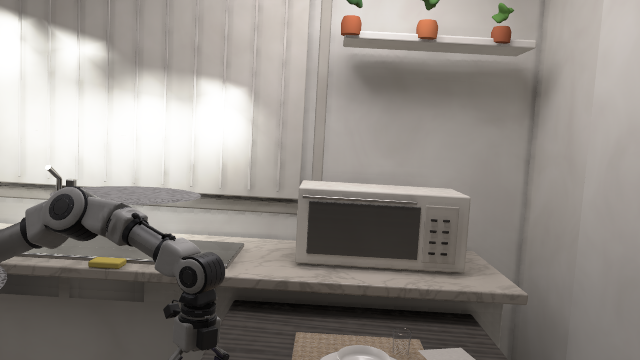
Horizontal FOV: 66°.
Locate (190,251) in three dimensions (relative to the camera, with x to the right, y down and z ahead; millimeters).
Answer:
(-238, 132, 906)

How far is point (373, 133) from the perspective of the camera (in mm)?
2746

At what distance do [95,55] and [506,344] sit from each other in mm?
2821

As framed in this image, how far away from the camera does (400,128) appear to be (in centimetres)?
274.1

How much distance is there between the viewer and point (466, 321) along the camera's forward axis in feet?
6.791

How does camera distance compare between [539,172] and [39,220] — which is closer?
[39,220]

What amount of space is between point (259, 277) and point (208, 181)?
895 millimetres

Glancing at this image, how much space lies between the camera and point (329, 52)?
2.709 meters

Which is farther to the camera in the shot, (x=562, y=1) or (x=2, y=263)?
(x=562, y=1)

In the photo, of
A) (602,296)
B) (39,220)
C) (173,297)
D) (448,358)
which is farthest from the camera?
(173,297)

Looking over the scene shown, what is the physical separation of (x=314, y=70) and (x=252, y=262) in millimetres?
1125

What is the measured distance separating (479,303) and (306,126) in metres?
1.286

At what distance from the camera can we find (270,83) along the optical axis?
8.794 feet

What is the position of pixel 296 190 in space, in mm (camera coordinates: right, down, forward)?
(-130, 58, 2730)

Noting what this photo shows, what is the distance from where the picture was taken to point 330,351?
167.9cm

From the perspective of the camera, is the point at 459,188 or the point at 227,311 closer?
the point at 227,311

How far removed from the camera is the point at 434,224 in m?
2.195

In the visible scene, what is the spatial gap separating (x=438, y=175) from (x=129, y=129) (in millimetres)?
1734

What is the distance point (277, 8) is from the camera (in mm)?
2645

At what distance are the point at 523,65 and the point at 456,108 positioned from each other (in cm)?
42.9

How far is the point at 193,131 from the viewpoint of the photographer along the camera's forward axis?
8.858ft

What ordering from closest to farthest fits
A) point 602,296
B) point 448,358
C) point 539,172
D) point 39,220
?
point 39,220 → point 448,358 → point 602,296 → point 539,172

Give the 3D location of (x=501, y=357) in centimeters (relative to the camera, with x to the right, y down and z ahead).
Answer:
(64.0, 62.6, 173.7)
